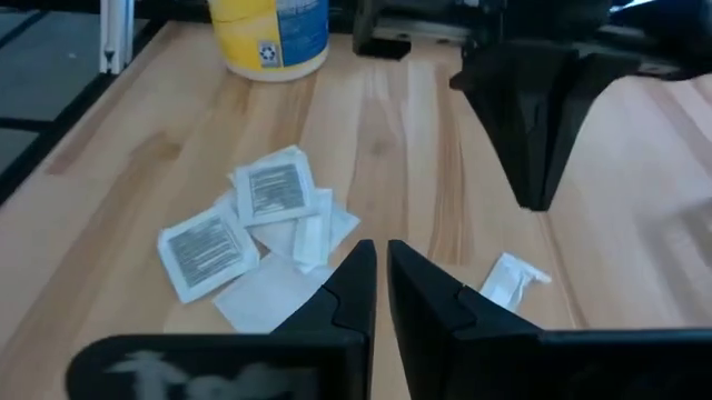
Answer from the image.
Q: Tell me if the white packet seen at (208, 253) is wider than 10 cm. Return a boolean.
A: false
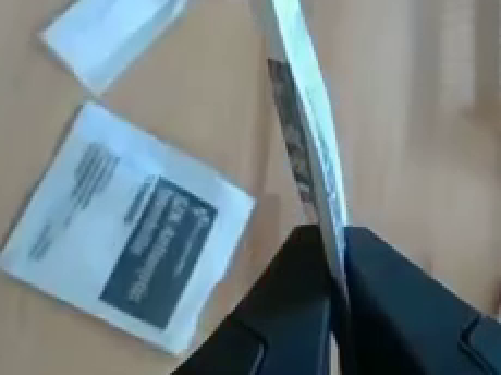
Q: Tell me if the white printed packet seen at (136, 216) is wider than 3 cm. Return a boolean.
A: true
